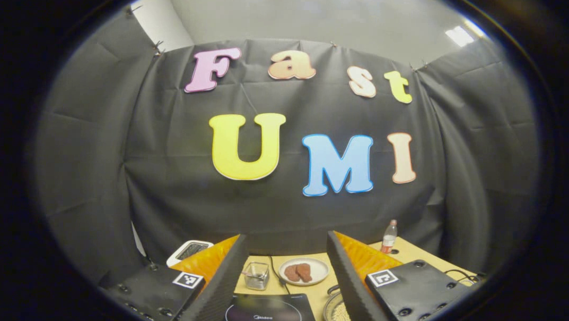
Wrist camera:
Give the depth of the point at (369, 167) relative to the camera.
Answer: 789 millimetres
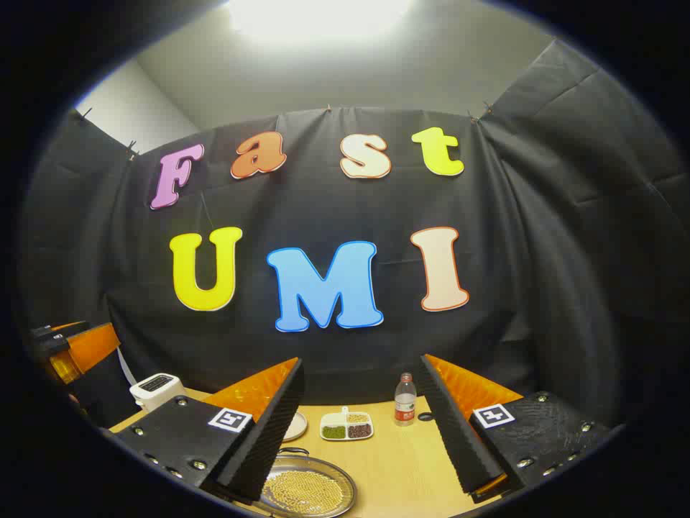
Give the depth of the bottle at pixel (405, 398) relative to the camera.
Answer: 514 millimetres
